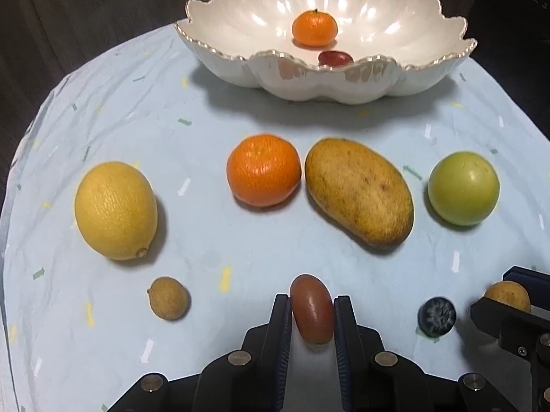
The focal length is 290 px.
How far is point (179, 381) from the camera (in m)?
0.072
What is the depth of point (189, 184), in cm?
18.6
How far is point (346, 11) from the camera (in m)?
0.292
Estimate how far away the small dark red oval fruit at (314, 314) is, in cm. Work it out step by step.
Real span ≈ 3.1 cm
Edges: (302, 274), (324, 344)
Span in the image = sqrt((324 - 302)^2 + (344 - 274)^2) = 73 px
Distance = focal length * real span / span in the image = 290 * 3.1 / 73 = 12.3 cm
